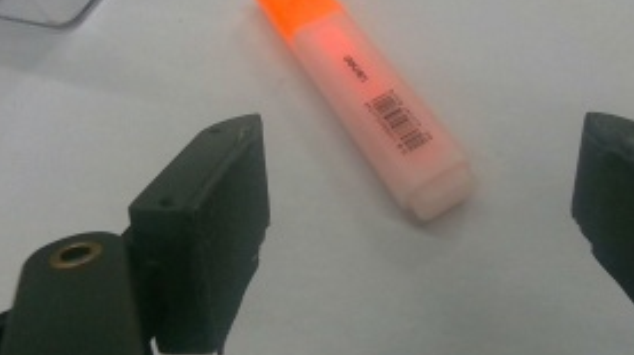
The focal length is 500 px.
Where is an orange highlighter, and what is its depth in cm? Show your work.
Position in the image: (360, 88)
Edge pixels: (330, 106), (390, 63)
Span in the image = sqrt((390 - 330)**2 + (106 - 63)**2) = 74 px
Actual span ~ 2.4 cm
Depth = focal length * actual span / span in the image = 500 * 2.4 / 74 = 16.2 cm
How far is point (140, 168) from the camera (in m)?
0.163
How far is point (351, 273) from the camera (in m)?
0.142
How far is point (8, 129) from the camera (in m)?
0.173
